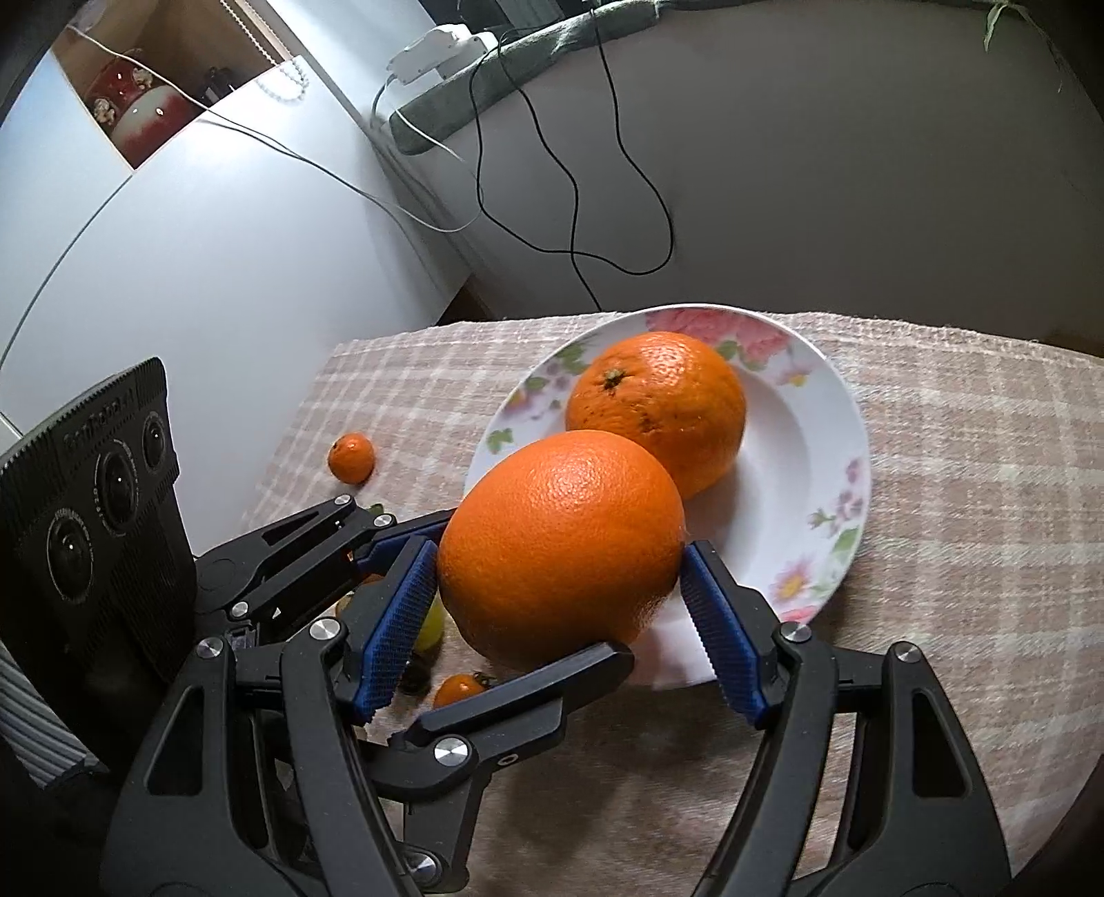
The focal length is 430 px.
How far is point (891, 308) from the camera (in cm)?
42.1
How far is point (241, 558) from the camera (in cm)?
12.1
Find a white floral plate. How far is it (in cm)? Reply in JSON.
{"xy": [820, 441], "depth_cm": 14.6}
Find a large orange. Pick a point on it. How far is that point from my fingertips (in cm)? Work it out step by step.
Where the fingertips would meet: pixel (557, 553), depth ≈ 12.9 cm
Large orange: pixel (563, 542), depth ≈ 9.4 cm
Ahead = object depth − fingertip depth = 9.4 − 12.9 = -3.5 cm
Right of the fingertips ≈ 0.1 cm
Down from the fingertips ≈ -1.2 cm
Distance = √(ahead² + right² + down²) = √((-3.5)² + 0.1² + (-1.2)²) = 3.7 cm
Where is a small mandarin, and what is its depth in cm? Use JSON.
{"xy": [352, 457], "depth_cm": 29.9}
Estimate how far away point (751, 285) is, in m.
0.52
